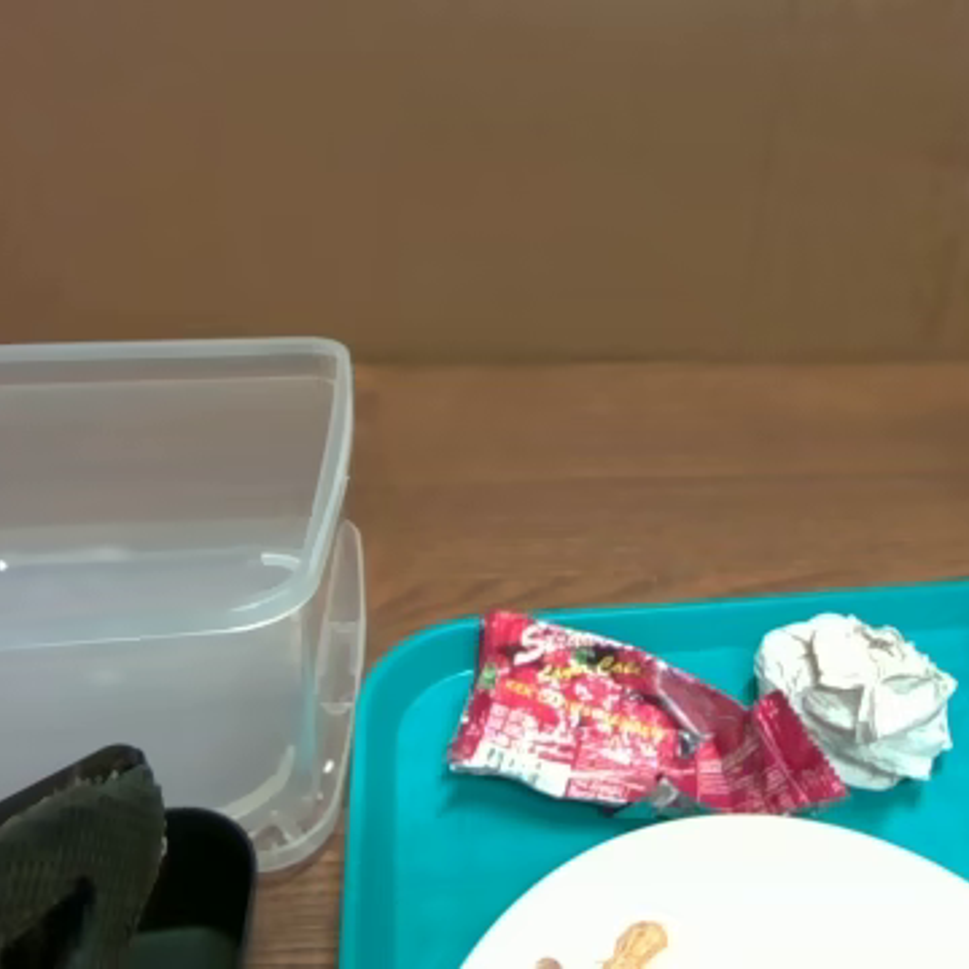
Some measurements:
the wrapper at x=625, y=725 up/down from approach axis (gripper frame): Down 13.6 cm
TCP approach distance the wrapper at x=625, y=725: 16.6 cm
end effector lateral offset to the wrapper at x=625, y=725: Right 1.8 cm
